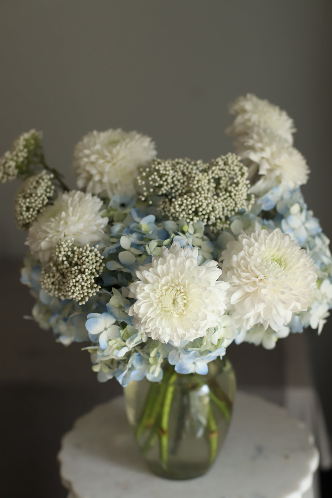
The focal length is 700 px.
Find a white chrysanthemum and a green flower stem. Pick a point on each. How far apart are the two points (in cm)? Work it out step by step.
White chrysanthemum: pixel (267, 278), depth ≈ 63.3 cm
Green flower stem: pixel (166, 421), depth ≈ 79.5 cm
Offset across the image ≈ 19.2 cm
Depth offset = 79.5 − 63.3 = 16.2 cm
Straight-line distance = √(offset across the image² + depth offset²) = √(19.2² + 16.2²) = 25.1 cm
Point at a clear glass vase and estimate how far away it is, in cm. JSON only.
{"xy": [181, 419], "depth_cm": 79.1}
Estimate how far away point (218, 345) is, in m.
0.68
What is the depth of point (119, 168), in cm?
74.4
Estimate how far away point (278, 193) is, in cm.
74.8
